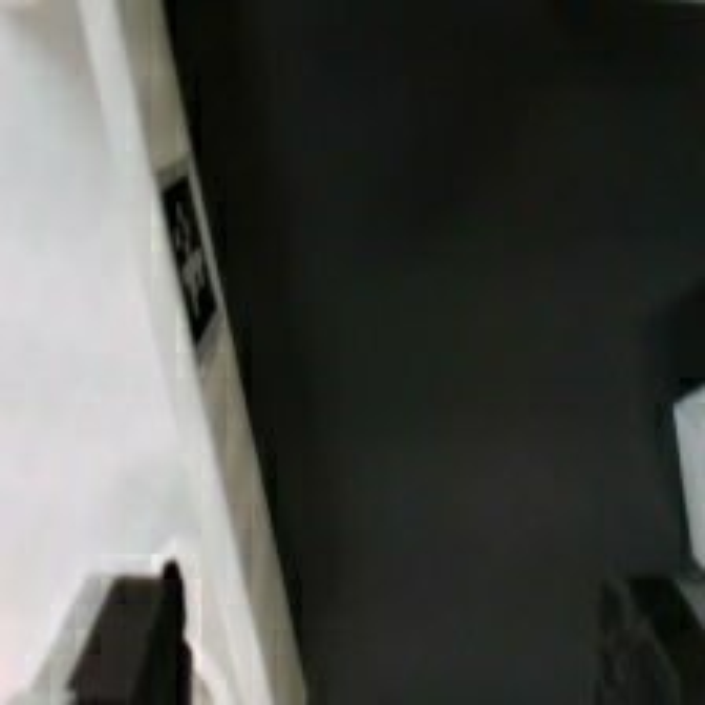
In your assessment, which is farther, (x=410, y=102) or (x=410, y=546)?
(x=410, y=546)

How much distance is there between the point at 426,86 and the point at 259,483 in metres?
0.075

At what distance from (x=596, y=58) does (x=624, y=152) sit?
0.054ft

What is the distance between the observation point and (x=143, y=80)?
10.1 centimetres

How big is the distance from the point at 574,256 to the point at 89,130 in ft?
0.414

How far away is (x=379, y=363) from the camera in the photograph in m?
0.138

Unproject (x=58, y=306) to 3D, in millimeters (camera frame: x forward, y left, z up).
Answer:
(128, 77, 6)

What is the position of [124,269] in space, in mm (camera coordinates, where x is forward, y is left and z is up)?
(127, 60, 11)

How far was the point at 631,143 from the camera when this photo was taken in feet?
0.432

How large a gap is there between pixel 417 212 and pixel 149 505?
0.086m

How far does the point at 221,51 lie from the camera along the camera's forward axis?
12.3 cm

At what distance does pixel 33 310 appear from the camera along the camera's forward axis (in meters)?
0.128

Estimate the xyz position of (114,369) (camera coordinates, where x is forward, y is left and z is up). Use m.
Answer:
(0.132, 0.064, -0.003)

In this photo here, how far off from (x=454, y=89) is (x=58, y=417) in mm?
115

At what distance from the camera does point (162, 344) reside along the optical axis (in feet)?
0.336

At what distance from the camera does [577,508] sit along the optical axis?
149mm

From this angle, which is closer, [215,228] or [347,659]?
[215,228]

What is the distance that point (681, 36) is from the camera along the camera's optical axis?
0.419ft

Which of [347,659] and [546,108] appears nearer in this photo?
[546,108]

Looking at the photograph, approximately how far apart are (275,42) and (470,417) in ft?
0.254

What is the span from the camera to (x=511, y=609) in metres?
0.153
